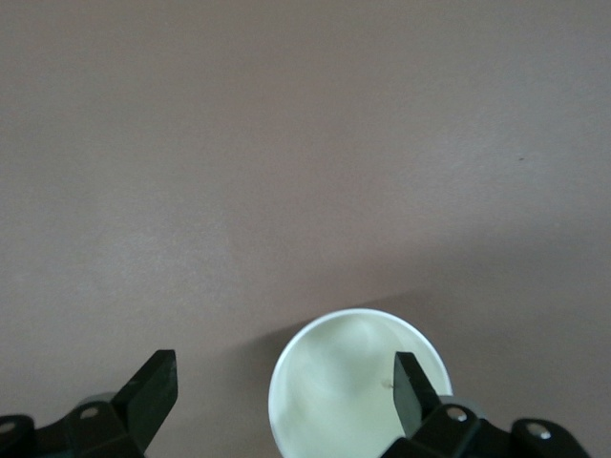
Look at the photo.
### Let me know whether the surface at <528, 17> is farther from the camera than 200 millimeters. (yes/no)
yes

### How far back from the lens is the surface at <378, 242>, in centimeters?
roughly 24.2 centimeters

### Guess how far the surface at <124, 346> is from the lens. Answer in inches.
roughly 9.3 inches

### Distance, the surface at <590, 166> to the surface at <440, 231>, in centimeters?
roughly 11.2 centimeters

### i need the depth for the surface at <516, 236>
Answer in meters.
roughly 0.243 meters

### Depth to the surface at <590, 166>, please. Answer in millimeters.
roughly 247 millimeters

